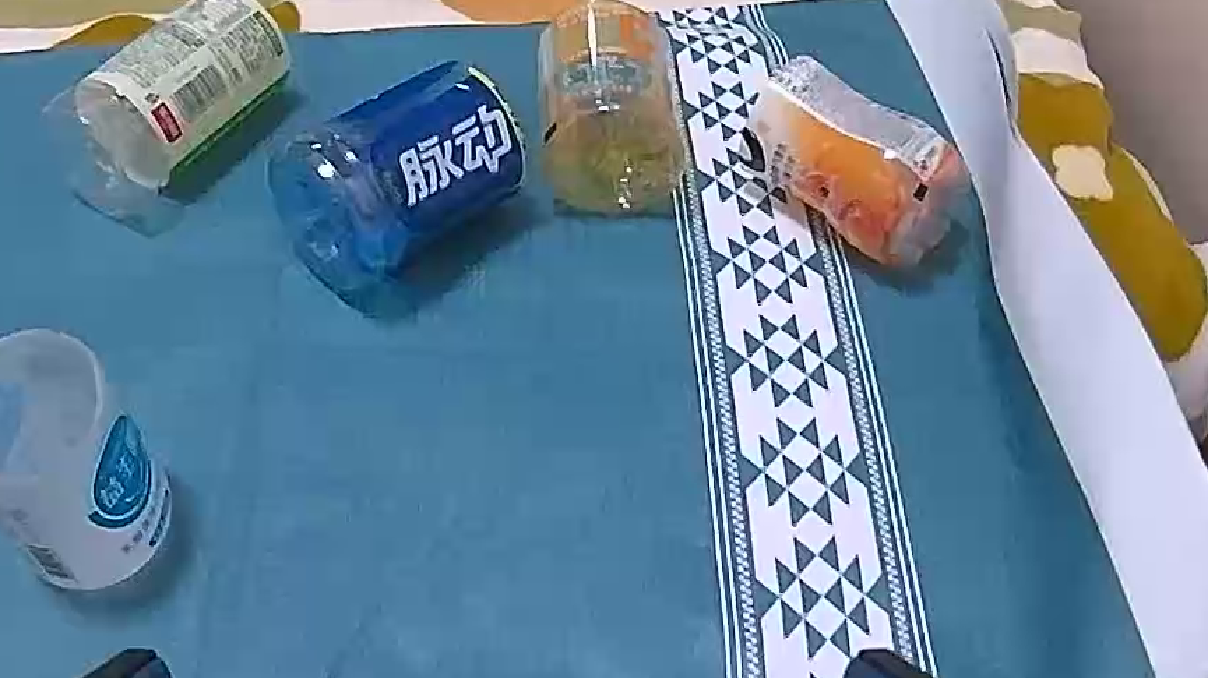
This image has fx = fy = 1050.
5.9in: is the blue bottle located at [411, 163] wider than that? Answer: No.
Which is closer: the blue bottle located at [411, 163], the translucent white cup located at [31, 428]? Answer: The translucent white cup.
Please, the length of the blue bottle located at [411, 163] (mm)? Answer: 102mm.
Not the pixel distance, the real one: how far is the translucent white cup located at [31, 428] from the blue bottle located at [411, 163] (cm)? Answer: 17cm.
